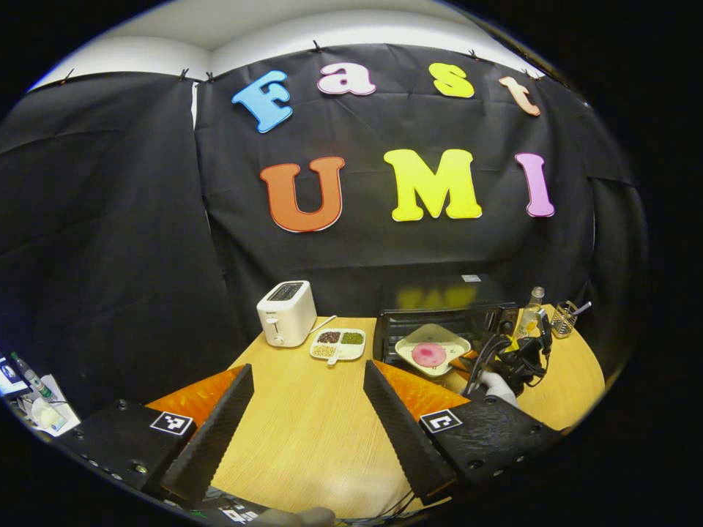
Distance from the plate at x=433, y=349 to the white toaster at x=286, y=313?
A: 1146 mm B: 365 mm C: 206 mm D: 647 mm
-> B
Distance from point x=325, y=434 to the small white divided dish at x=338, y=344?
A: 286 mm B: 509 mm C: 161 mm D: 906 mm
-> A
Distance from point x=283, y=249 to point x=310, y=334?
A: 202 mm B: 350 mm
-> B
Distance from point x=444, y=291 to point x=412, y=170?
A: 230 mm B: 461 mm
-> B
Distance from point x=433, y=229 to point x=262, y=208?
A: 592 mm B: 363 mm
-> A
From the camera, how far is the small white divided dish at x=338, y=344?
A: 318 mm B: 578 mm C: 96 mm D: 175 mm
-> B
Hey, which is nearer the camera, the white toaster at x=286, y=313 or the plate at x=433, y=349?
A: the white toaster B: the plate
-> B
